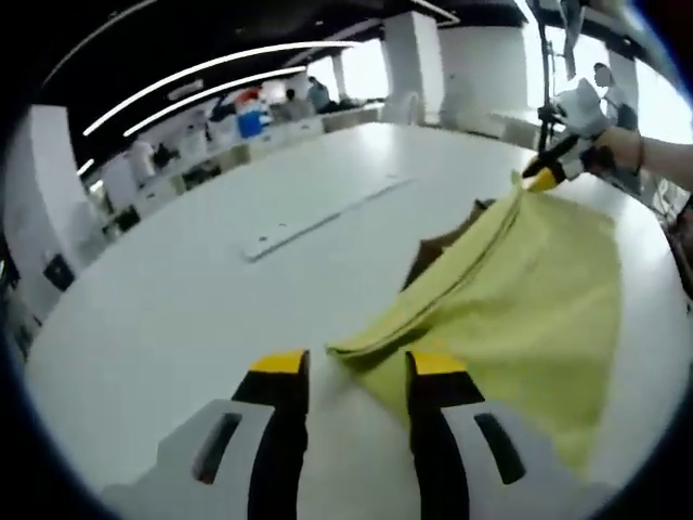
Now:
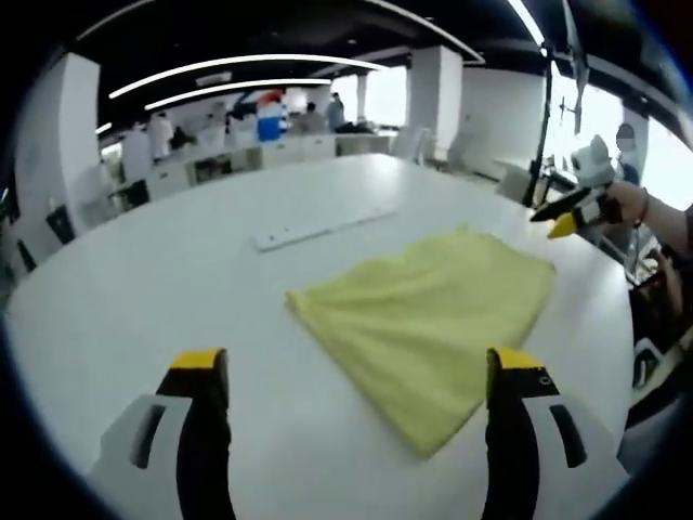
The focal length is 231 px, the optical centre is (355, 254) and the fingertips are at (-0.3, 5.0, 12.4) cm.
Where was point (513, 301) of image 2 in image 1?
[590, 274]
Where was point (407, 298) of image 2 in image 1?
[480, 300]
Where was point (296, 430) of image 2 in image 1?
out of view
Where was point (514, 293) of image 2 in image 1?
[590, 261]
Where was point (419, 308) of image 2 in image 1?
[497, 310]
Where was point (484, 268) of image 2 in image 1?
[545, 237]
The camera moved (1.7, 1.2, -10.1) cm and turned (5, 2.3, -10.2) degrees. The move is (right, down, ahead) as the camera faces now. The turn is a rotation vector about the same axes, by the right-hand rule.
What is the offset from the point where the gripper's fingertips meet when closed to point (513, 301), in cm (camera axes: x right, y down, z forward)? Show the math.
Match in image 1: (590, 274)
Lens distortion: too large to triangulate
Estimated depth ≈ 25.0 cm
Right of the camera ≈ 21.1 cm
Down from the camera ≈ 6.3 cm
Offset = (right, down, depth) - fingertips = (21.1, 6.3, 25.0) - (-0.3, 5.0, 12.4) = (21.4, 1.3, 12.6) cm
Between the fingers? no
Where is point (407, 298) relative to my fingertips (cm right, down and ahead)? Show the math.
Match in image 1: (480, 300)
Lens distortion: too large to triangulate
Estimated depth ≈ 25.9 cm
Right of the camera ≈ 6.1 cm
Down from the camera ≈ 5.1 cm
Offset = (right, down, depth) - fingertips = (6.1, 5.1, 25.9) - (-0.3, 5.0, 12.4) = (6.4, 0.1, 13.5) cm
Between the fingers? no
